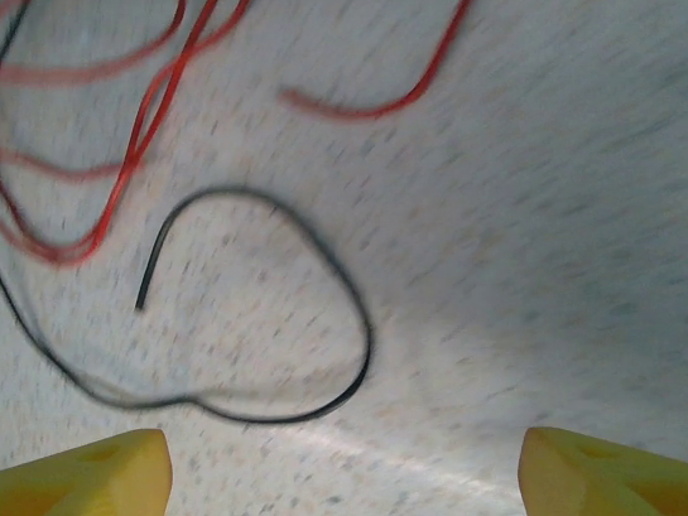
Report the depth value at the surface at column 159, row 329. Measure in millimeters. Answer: roughly 219 mm
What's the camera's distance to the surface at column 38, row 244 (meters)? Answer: roughly 0.255 m
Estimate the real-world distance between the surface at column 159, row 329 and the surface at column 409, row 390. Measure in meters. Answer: roughly 0.117 m
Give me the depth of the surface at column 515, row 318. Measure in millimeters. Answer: roughly 156 mm
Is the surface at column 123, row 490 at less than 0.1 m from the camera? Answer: yes
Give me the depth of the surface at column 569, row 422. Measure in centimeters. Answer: roughly 14.8 cm
